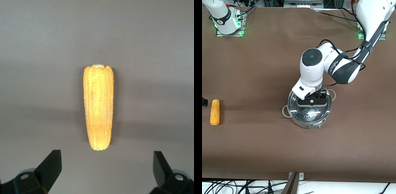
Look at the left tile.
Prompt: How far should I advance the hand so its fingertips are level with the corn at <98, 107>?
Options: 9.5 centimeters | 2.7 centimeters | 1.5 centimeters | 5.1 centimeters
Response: 9.5 centimeters

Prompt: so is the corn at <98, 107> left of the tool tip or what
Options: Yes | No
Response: Yes

